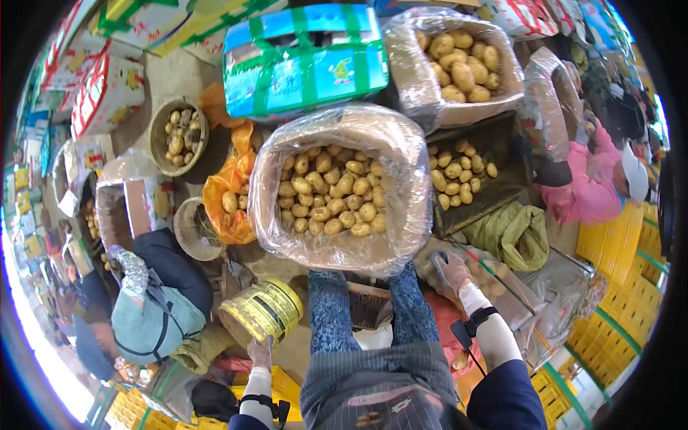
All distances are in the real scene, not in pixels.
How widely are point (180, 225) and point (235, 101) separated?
57.9 cm

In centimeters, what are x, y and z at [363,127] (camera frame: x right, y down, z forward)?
(6.6, -21.6, 57.4)

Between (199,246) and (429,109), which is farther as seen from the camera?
(199,246)

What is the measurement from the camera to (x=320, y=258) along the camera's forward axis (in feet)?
2.248

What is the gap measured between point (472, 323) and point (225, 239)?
78.3cm

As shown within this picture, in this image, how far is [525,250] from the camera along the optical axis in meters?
0.706

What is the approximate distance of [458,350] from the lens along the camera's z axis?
0.630m

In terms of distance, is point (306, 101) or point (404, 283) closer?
point (306, 101)

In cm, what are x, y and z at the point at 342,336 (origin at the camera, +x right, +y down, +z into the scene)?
(1.0, 37.4, 55.9)

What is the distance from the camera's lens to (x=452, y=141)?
0.873 metres

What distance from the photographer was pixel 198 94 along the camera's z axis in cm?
78.6

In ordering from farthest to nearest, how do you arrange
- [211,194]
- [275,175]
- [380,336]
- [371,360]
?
[380,336]
[211,194]
[275,175]
[371,360]

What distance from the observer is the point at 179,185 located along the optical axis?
0.902m

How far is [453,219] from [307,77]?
772mm

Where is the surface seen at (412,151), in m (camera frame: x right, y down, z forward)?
(0.213, -0.157, 0.596)

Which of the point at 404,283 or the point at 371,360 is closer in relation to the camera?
the point at 371,360

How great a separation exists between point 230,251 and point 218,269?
0.475ft

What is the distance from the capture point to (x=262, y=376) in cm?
40.8

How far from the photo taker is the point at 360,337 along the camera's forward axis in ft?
3.135

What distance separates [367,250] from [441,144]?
57.2cm

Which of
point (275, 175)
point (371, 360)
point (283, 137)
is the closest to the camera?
point (371, 360)

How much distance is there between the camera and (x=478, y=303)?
356 millimetres

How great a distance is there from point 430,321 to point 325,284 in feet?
1.326
